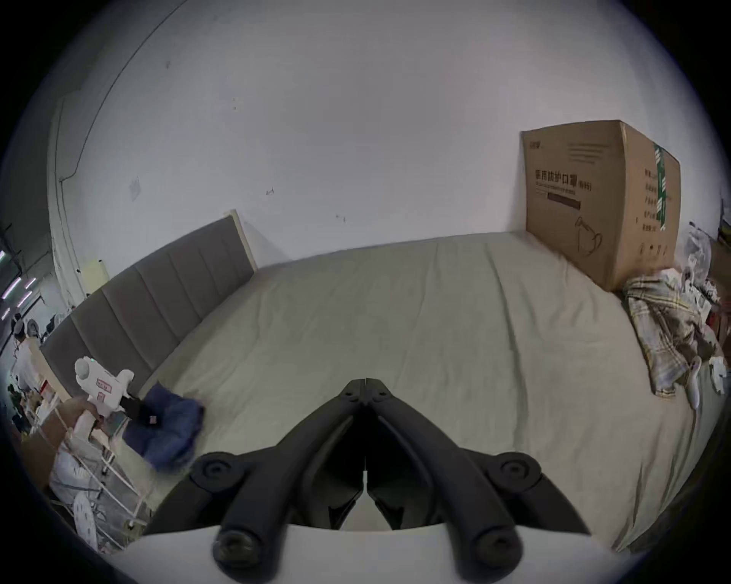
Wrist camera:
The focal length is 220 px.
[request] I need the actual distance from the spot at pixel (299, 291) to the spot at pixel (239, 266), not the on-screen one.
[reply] 53.2 centimetres
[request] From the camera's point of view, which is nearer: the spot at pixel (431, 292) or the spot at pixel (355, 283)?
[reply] the spot at pixel (431, 292)
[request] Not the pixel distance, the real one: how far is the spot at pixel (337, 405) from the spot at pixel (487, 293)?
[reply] 54.5 centimetres
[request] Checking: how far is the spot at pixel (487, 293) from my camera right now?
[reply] 51.3 centimetres
